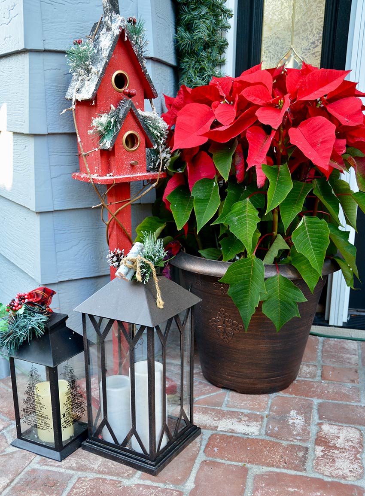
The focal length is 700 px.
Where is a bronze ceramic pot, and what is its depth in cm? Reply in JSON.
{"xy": [253, 346], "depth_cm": 165.4}
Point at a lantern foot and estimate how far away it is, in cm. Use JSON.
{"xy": [141, 459], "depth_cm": 142.2}
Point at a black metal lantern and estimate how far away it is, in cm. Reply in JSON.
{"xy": [138, 372], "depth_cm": 141.6}
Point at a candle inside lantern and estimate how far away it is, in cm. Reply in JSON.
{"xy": [144, 406], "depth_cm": 141.4}
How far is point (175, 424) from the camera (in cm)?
148.1
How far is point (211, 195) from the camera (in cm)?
156.5
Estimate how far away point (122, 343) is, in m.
1.40
